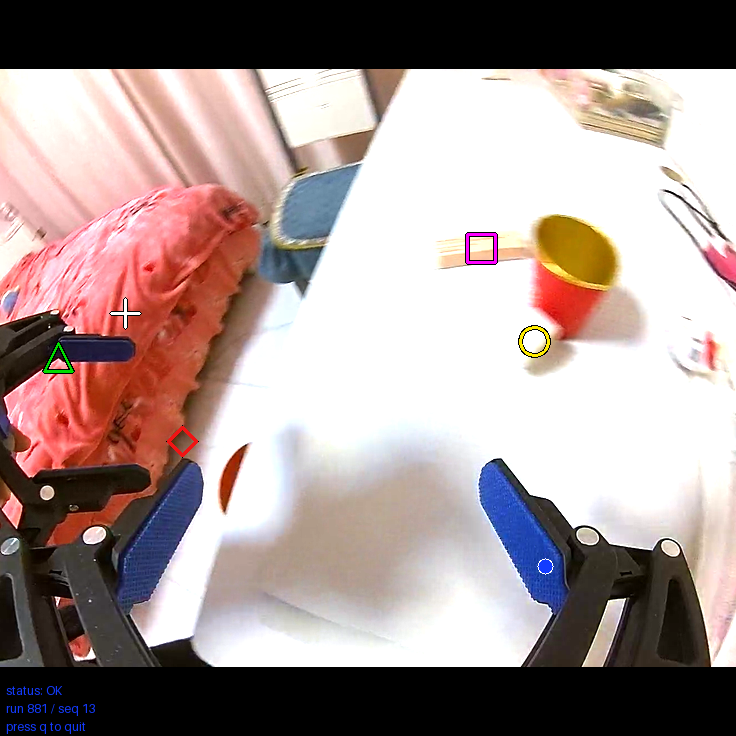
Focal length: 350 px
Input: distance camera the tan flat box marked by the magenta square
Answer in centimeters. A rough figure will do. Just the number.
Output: 30
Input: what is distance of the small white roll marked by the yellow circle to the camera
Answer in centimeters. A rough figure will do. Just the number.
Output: 22
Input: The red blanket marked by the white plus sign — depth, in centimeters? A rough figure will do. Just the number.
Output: 83
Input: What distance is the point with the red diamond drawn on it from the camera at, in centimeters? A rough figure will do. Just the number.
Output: 112
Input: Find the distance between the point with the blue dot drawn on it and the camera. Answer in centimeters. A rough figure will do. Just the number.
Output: 7
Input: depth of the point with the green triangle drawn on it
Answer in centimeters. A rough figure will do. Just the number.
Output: 15
